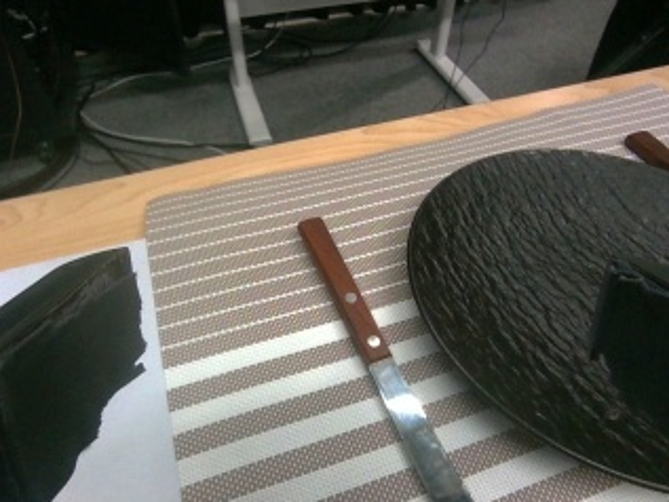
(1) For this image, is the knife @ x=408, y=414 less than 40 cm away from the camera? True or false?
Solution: true
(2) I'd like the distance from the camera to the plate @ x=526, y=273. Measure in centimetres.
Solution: 25.0
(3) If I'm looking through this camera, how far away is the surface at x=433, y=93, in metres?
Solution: 1.686
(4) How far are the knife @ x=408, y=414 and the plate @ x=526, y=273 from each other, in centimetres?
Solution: 10.4
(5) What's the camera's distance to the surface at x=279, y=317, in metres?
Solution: 0.243
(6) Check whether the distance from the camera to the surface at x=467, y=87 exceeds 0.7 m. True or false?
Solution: true
